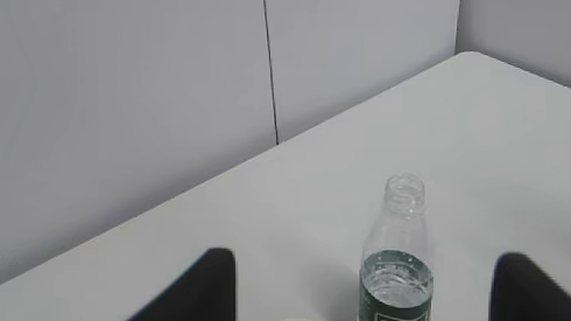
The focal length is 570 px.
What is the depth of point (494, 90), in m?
0.905
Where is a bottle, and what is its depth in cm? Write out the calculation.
Position in the image: (396, 291)
Endpoints: (360, 269), (431, 272)
Size in pixels = sqrt((431 - 360)^2 + (272 - 269)^2) = 71 px
Real size ≈ 5.7 cm
Depth = focal length * real size / size in pixels = 570 * 5.7 / 71 = 45.8 cm
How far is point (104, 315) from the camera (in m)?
0.527
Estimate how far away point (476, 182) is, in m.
0.701
